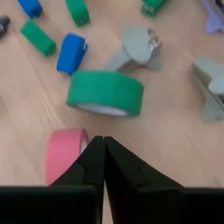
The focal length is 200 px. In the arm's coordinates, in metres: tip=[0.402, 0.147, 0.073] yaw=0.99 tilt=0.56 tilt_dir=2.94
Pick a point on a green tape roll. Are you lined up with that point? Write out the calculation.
Green tape roll: at (106, 92)
Spot straight below the gripper: (117, 145)
Offset right in the picture: about -0.003 m
Offset up in the picture: about 0.036 m
Picture right, in the arm's axes = (cos(yaw), sin(yaw)) = (cos(0.99), sin(0.99)) = (0.549, 0.836)
Picture up, in the arm's axes = (-sin(yaw), cos(yaw)) = (-0.836, 0.549)
Move = offset right * picture right + offset up * picture up = -0.003 * (0.549, 0.836) + 0.036 * (-0.836, 0.549) = (-0.032, 0.017) m
Goal = tip + move = (0.402, 0.147) + (-0.032, 0.017) = (0.370, 0.164) m
Distance to move = sqrt((-0.032)^2 + 0.017^2) = 0.036 m
Lined up (within 0.02 m)? 0.036 >= 0.02, so no
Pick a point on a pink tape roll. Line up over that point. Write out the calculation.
Pink tape roll: at (65, 156)
Spot straight below the gripper: (117, 145)
Offset right in the picture: about -0.032 m
Offset up in the picture: about -0.008 m
Picture right, in the arm's axes = (cos(yaw), sin(yaw)) = (cos(0.99), sin(0.99)) = (0.549, 0.836)
Picture up, in the arm's axes = (-sin(yaw), cos(yaw)) = (-0.836, 0.549)
Move = offset right * picture right + offset up * picture up = -0.032 * (0.549, 0.836) + (-0.008) * (-0.836, 0.549) = (-0.011, -0.031) m
Goal = tip + move = (0.402, 0.147) + (-0.011, -0.031) = (0.391, 0.116) m
Distance to move = sqrt((-0.011)^2 + (-0.031)^2) = 0.033 m
Lined up to begin with (within 0.02 m)? 0.033 >= 0.02, so no
